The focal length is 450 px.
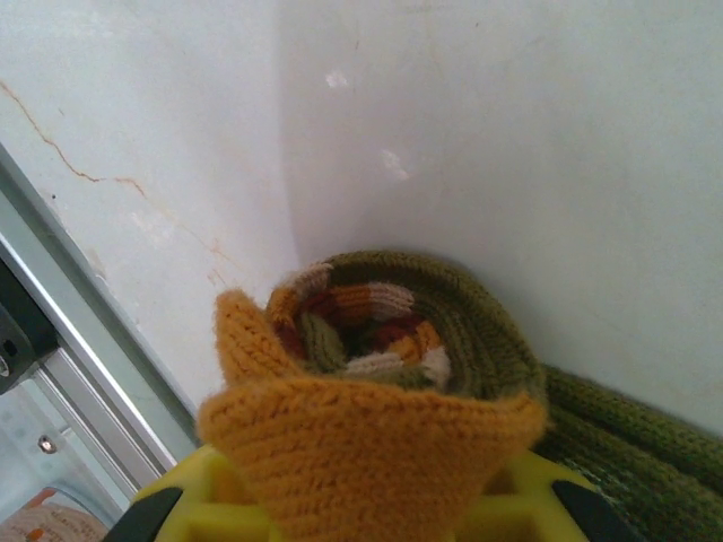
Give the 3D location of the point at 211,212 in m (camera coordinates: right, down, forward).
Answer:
(-0.034, -0.013, 0.101)

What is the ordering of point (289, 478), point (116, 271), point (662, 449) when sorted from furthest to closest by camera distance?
1. point (116, 271)
2. point (662, 449)
3. point (289, 478)

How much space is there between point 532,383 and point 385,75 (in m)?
0.053

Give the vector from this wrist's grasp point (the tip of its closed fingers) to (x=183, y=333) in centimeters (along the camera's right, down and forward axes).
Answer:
(-5.2, -1.7, 3.2)

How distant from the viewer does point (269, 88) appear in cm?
8.1

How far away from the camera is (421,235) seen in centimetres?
7.9

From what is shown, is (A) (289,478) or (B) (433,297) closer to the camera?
(A) (289,478)

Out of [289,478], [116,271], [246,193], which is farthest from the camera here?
[116,271]

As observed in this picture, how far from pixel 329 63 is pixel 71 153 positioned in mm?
81

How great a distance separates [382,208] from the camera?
0.081 meters

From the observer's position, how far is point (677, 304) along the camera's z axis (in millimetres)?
65

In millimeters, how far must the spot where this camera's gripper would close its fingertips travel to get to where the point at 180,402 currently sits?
104

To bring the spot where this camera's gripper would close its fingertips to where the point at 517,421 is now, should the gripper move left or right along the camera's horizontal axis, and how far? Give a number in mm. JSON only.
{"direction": "right", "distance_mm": 19}

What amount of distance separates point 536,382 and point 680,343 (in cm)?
2.3

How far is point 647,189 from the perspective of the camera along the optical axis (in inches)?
2.40

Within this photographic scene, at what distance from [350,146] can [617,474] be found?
0.246 feet

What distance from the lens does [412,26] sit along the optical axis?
2.59 inches

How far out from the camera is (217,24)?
0.263ft

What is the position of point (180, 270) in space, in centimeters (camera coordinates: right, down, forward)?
(-4.7, 0.0, 11.4)

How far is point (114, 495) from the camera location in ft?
0.659

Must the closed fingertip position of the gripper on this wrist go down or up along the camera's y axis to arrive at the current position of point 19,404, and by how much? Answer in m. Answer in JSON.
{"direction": "down", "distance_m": 0.027}

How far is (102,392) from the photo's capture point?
169 mm

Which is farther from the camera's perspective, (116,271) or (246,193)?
(116,271)

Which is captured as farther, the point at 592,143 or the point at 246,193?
the point at 246,193

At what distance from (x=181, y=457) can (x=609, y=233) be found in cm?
16.0

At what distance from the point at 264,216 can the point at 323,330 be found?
3.0 centimetres

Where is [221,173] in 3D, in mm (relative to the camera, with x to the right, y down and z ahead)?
(-30, -21, 94)
